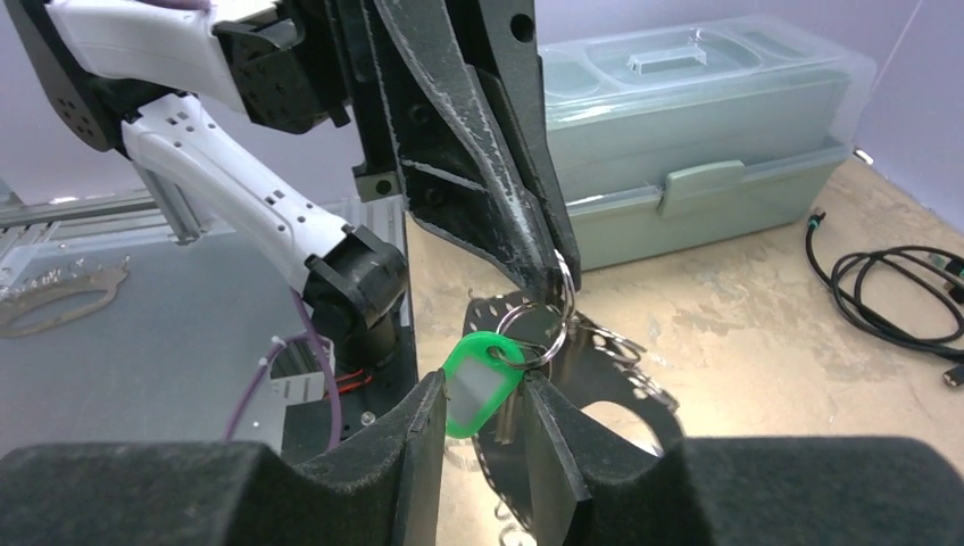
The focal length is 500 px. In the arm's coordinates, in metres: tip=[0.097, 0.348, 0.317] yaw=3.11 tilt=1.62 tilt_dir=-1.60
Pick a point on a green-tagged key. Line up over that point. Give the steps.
Green-tagged key: at (483, 380)
Where the gripper would land: (484, 366)
Offset right in the picture: about -0.001 m
Offset up in the picture: about -0.005 m
Picture right, in the arm's axes = (cos(yaw), sin(yaw)) = (cos(3.11), sin(3.11)) = (-1.000, 0.032)
Picture up, in the arm's axes = (-sin(yaw), cos(yaw)) = (-0.032, -1.000)
Move = offset right * picture right + offset up * picture up = -0.001 * (-1.000, 0.032) + (-0.005) * (-0.032, -1.000) = (0.001, 0.005) m
Target = tip + move = (0.097, 0.348) + (0.001, 0.005) = (0.098, 0.353) m
Length of the move = sqrt(0.001^2 + 0.005^2) = 0.005 m
Already lined up (within 0.02 m)? 0.005 < 0.02, so yes
